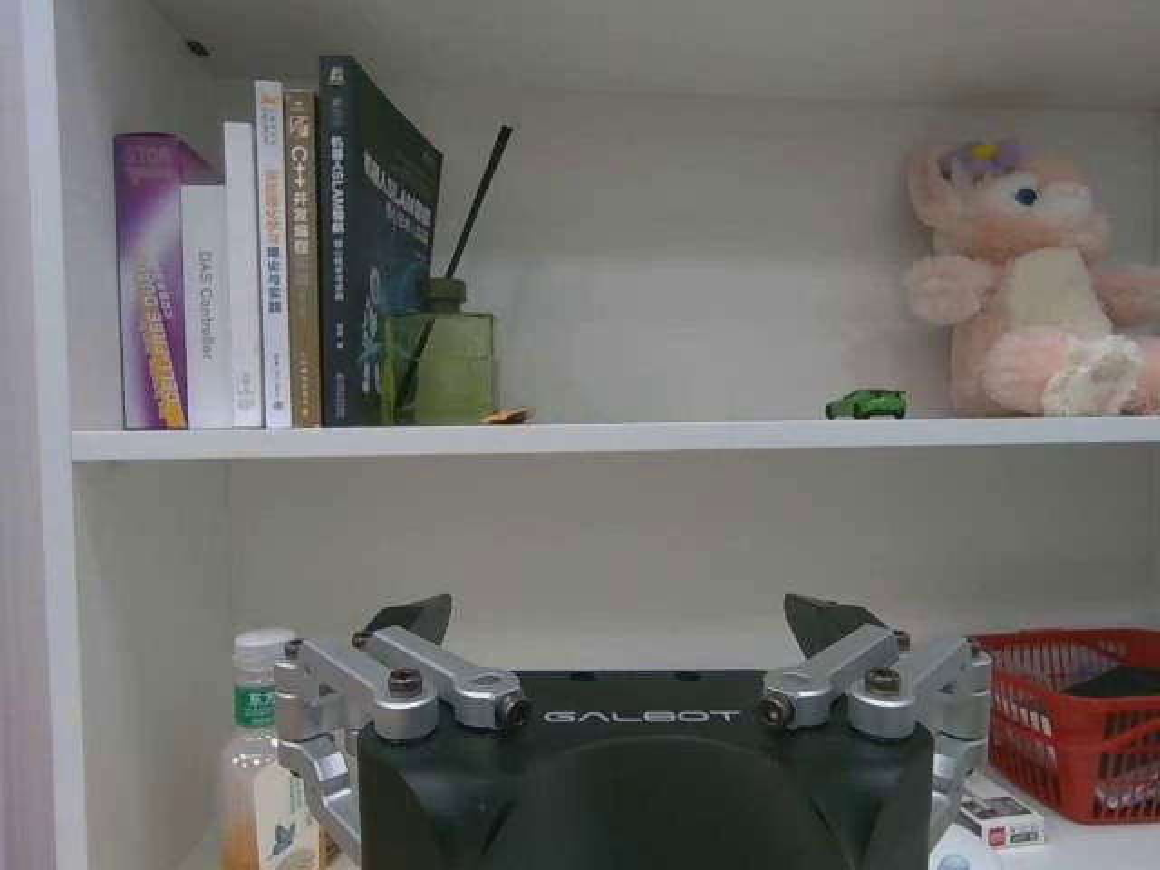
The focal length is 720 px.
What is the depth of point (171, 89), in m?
0.568
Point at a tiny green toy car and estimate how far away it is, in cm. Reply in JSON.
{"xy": [869, 405], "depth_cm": 55.6}
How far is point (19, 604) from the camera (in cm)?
66.5
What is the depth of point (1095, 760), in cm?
58.2
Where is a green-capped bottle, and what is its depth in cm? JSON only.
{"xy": [263, 763], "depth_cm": 46.4}
